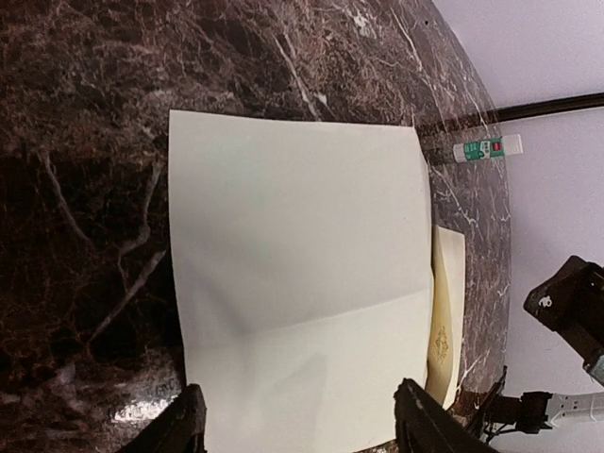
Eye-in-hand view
In the picture from the camera on the wrist, what's the up/down difference between the sheet near (300, 219) and the gripper's direction line? A correction of 2.5 cm up.
If we only count the gripper's forward direction, how far is the sheet near (300, 219) from the fingertips? The sheet near (300, 219) is 8.7 cm ahead.
